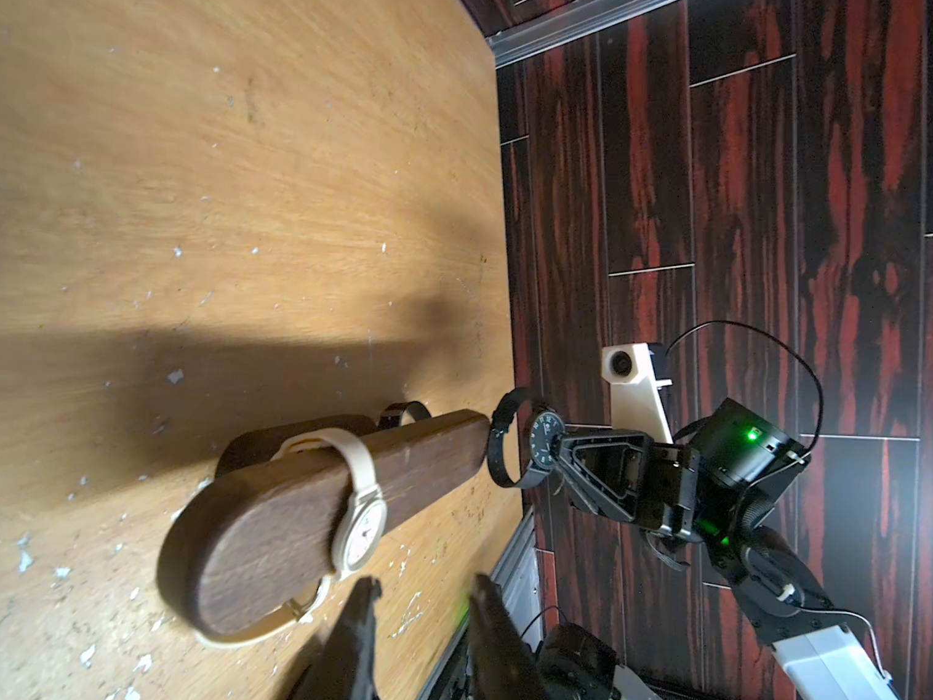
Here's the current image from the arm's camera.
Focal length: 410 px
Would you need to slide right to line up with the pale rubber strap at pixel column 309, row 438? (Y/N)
N
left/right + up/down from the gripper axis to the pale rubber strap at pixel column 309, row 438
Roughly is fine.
5 centimeters left, 3 centimeters down.
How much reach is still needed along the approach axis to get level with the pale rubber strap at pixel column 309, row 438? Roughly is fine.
About 9 centimeters.
